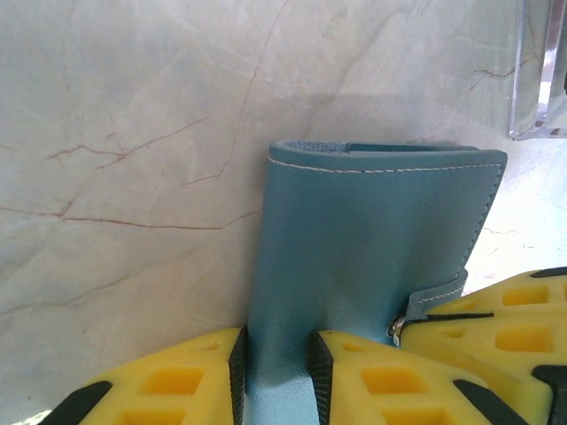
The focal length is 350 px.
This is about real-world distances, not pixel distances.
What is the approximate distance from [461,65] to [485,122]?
0.028 metres

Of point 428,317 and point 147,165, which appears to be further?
point 428,317

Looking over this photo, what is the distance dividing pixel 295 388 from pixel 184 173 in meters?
0.065

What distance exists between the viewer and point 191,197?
0.230 ft

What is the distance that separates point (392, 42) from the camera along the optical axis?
3.27 inches

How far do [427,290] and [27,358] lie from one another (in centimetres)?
9.8

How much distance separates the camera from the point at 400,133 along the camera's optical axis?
0.096m

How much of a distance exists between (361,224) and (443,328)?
36 mm

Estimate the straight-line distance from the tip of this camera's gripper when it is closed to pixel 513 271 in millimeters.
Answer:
157

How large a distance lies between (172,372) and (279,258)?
0.104 feet

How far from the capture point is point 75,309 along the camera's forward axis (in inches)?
2.60

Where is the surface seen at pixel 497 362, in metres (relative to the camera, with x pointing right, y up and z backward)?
(0.043, -0.029, -0.067)

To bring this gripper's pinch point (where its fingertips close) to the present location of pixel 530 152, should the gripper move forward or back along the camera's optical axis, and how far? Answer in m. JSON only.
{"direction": "forward", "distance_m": 0.051}

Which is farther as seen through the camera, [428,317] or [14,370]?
[428,317]

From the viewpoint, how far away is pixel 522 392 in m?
0.060

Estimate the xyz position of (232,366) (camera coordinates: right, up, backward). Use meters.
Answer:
(-0.010, -0.032, -0.072)

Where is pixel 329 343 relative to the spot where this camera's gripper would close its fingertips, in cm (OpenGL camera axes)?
(1.1, 0.6, 1.4)

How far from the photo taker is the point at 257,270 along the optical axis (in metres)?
0.081

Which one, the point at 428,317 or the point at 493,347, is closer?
the point at 493,347

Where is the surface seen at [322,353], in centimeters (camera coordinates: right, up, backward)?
(1.0, -3.2, -7.9)

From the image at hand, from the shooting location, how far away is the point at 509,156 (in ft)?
0.445

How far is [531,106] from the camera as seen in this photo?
0.127 metres

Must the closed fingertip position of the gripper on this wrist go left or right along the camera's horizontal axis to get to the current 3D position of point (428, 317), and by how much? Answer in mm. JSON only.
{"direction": "right", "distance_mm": 40}

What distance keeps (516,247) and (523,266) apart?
24 mm

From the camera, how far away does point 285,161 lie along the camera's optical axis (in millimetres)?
68
